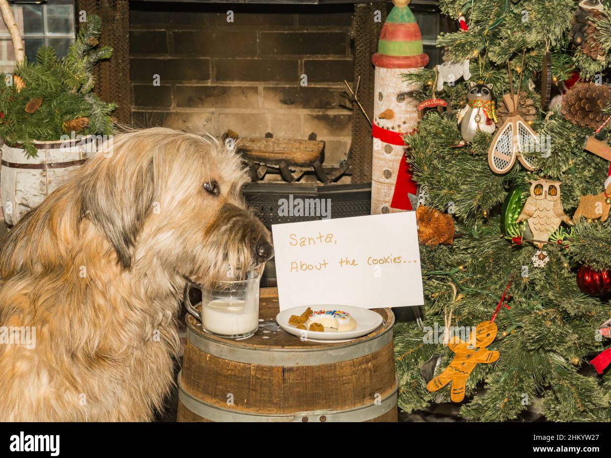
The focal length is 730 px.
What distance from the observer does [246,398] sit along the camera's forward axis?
6.82 feet

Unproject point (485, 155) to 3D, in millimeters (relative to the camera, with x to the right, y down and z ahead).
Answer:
(686, -281, 2789)

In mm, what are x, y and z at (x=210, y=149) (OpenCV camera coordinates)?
(-298, -251, 2307)

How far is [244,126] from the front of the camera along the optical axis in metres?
5.74

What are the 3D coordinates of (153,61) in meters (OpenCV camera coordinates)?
(-1.17, -1.29, 5.62)

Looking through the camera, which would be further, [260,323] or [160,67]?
[160,67]

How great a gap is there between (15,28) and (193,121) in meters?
1.50

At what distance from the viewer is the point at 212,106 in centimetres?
568

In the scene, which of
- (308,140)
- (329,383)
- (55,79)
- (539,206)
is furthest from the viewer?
(308,140)

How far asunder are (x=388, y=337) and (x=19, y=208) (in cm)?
273

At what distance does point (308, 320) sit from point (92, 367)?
2.21 feet

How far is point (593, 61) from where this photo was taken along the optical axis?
8.31ft

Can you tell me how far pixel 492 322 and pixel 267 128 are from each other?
3.25 m

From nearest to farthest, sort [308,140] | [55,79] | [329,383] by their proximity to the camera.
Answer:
[329,383] → [55,79] → [308,140]

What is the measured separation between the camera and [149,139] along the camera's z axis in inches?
88.7

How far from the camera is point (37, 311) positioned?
84.7 inches

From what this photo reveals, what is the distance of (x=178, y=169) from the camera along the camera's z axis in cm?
221

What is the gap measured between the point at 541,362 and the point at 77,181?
1.83 m

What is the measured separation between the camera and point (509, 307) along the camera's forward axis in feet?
9.56

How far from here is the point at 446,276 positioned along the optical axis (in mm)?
3043

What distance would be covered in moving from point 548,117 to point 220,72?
346cm

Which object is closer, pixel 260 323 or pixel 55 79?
pixel 260 323

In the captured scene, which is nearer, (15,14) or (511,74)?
(511,74)
